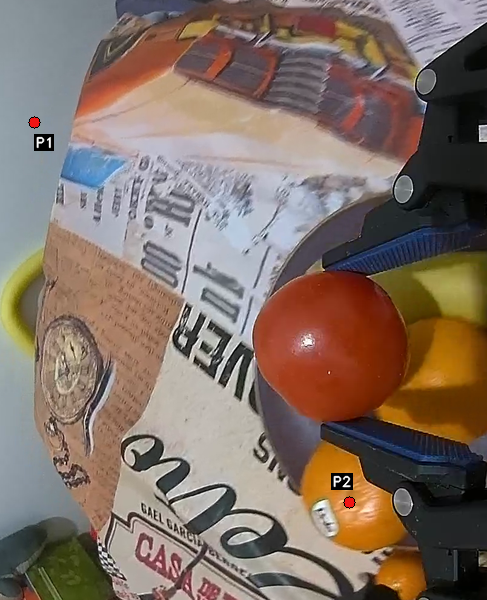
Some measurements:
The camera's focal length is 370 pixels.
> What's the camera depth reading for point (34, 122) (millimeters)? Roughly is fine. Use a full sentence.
Relative to the camera, point (34, 122) sits at a depth of 957 mm.
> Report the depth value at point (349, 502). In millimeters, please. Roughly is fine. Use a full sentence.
The camera is separated from point (349, 502) by 147 mm.
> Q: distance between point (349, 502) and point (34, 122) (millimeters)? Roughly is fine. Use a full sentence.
In the real scene, point (349, 502) and point (34, 122) are separated by 1263 mm, point to point.
